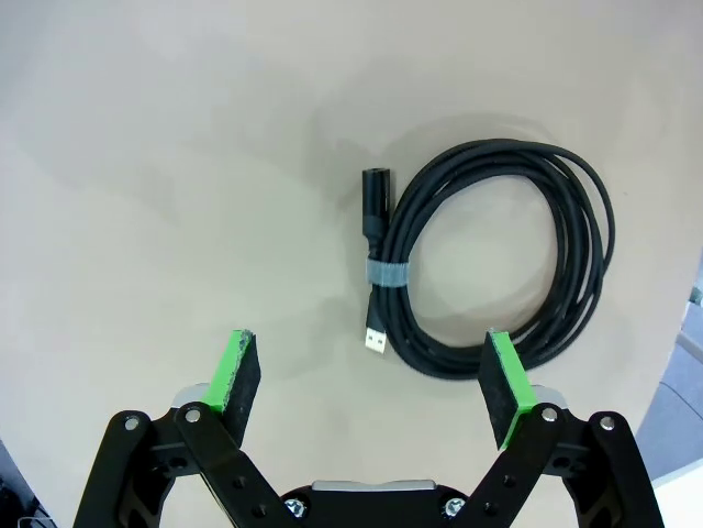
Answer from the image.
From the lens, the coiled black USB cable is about 8.1 inches away.
